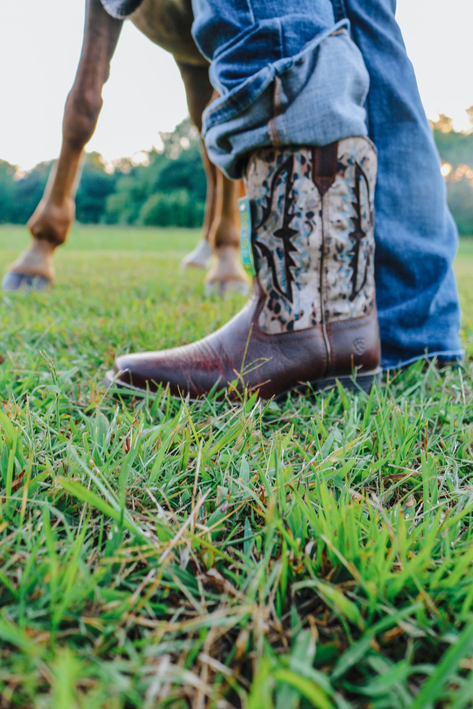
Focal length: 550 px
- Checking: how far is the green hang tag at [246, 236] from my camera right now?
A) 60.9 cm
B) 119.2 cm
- A
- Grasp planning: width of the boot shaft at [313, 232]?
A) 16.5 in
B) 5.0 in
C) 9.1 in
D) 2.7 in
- B
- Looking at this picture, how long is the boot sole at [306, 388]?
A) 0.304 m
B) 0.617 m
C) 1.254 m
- A
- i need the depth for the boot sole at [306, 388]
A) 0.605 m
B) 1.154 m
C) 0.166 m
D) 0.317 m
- A
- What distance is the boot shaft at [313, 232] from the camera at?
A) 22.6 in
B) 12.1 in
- A
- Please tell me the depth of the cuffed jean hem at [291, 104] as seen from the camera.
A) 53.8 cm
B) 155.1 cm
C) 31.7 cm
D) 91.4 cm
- A
